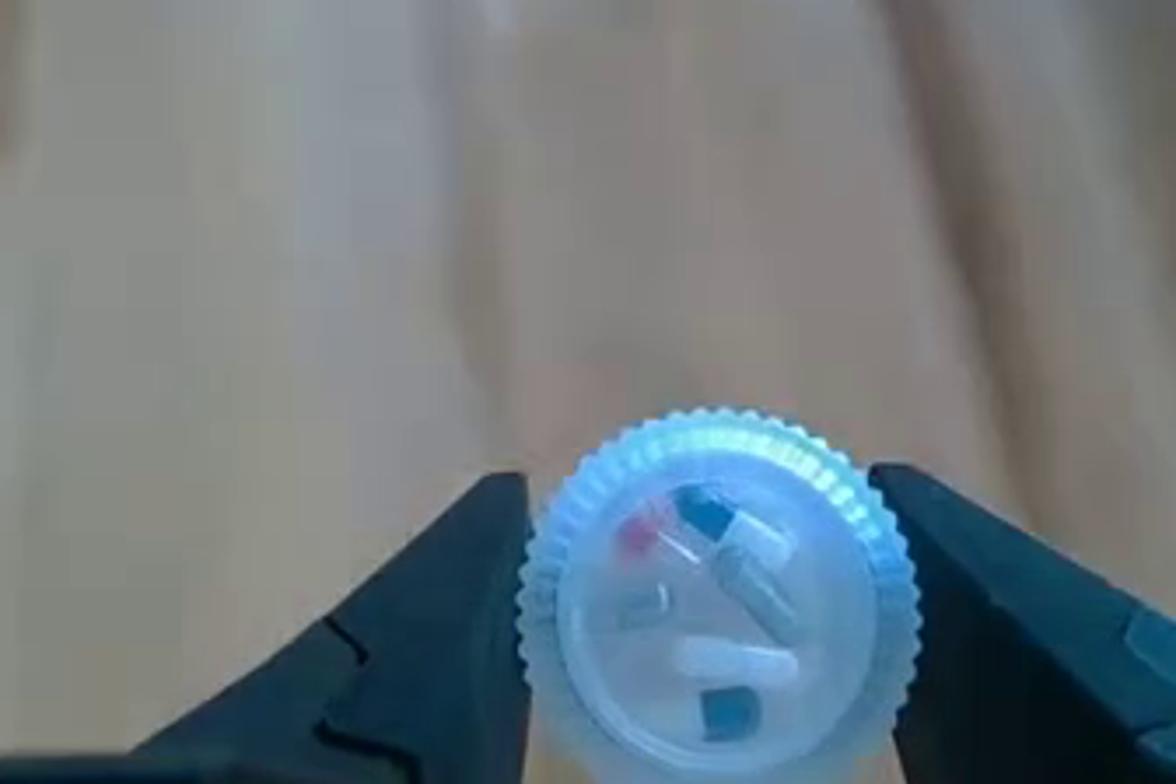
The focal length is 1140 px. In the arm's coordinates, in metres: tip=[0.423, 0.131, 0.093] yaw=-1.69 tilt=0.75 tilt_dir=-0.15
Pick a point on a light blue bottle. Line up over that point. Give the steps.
Light blue bottle: pixel (719, 617)
Going straight down, the gripper lands at: (708, 515)
Error right in the picture ≈ -0.002 m
Error up in the picture ≈ -0.012 m
Picture right, in the arm's axes = (cos(yaw), sin(yaw)) = (cos(-1.69), sin(-1.69)) = (-0.119, -0.993)
Picture up, in the arm's axes = (-sin(yaw), cos(yaw)) = (0.993, -0.119)
Move = error right × picture right + error up × picture up = -0.002 × (-0.119, -0.993) + (-0.012) × (0.993, -0.119) = (-0.012, 0.003) m
Goal = tip + move = (0.423, 0.131) + (-0.012, 0.003) = (0.411, 0.134) m
Distance to move = √((-0.012)² + 0.003²) = 0.012 m
Lined up to begin with (within 0.02 m)? 0.012 < 0.02, so yes
